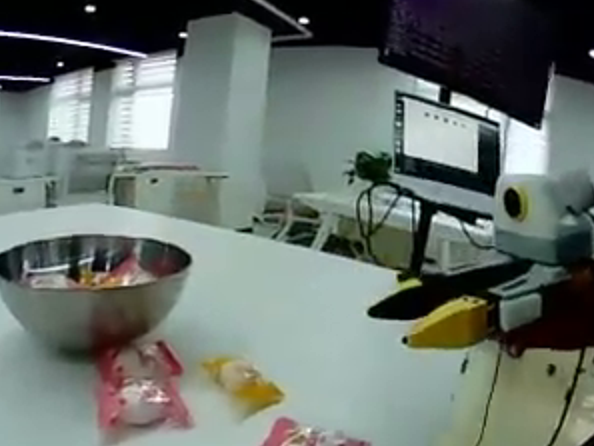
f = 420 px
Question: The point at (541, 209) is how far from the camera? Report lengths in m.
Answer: around 0.272 meters

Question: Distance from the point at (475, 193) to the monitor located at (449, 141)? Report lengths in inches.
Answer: around 5.9 inches

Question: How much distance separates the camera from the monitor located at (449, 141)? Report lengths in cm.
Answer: around 106.3 centimeters

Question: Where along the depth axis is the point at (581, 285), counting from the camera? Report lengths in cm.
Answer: around 27.2 centimeters

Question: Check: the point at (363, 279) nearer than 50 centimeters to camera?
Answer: nope

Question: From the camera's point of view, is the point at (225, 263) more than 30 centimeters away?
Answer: yep

